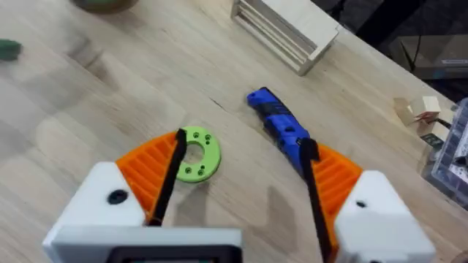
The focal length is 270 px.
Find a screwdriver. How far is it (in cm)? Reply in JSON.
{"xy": [278, 128], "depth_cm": 43.1}
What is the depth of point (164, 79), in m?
0.467
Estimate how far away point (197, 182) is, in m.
0.418
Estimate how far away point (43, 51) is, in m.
0.449
